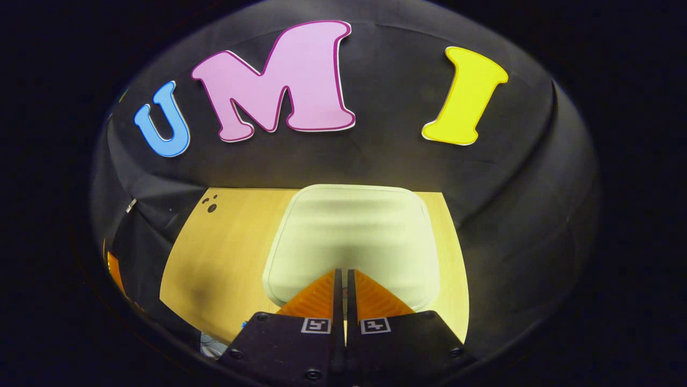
Question: Is the camera more than 0.32 metres away from the surface at x=334, y=196? Yes or no?
Answer: No.

Question: Can you tell how far the surface at x=311, y=268 is from the camera?
Answer: 0.167 metres.

Question: i need the depth for the surface at x=355, y=191
Answer: 0.254 metres.

Question: What's the distance from my viewpoint to the surface at x=229, y=253?
Answer: 0.456 metres.

Question: Between the surface at x=264, y=244 and the surface at x=336, y=212, which is at greater depth?
Answer: The surface at x=264, y=244.

Question: please estimate depth for the surface at x=301, y=90
Answer: 0.255 metres.

